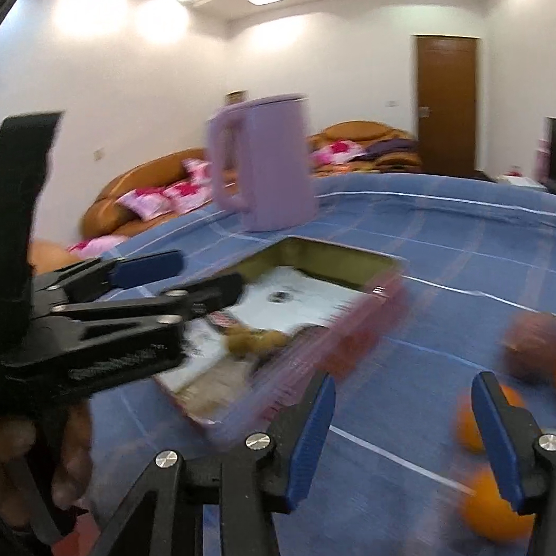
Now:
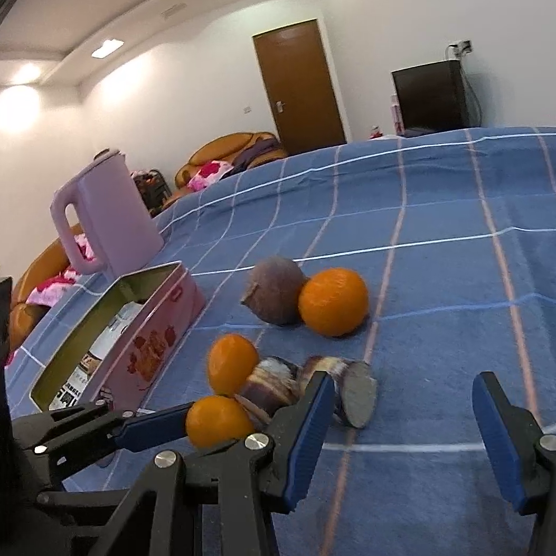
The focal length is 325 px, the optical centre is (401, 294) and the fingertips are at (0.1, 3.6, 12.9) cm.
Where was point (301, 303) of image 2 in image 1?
out of view
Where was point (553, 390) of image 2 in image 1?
out of view
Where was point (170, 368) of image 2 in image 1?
[371, 384]
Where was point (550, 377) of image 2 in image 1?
out of view
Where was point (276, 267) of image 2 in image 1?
out of view
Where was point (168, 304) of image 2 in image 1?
[383, 306]
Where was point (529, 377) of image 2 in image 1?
out of view
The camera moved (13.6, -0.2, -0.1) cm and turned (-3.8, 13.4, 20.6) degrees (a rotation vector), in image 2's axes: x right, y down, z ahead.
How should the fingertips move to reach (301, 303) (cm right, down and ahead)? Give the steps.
Match in image 1: out of view, so can't triangulate
Depth by eye: about 20.2 cm
Right of the camera: about -6.4 cm
Down from the camera: about 0.6 cm
Offset = (right, down, depth) - fingertips = (-6.4, 0.6, 20.2) - (0.1, 3.6, 12.9) = (-6.5, -3.0, 7.3) cm
Would the fingertips close on that exact spot? no
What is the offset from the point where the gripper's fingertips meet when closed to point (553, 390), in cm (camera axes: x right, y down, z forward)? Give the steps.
Match in image 1: out of view, so can't triangulate
Depth by eye: about 13.7 cm
Right of the camera: about 7.2 cm
Down from the camera: about 4.6 cm
Offset = (right, down, depth) - fingertips = (7.2, 4.6, 13.7) - (0.1, 3.6, 12.9) = (7.1, 1.0, 0.8) cm
Would the fingertips close on that exact spot? no
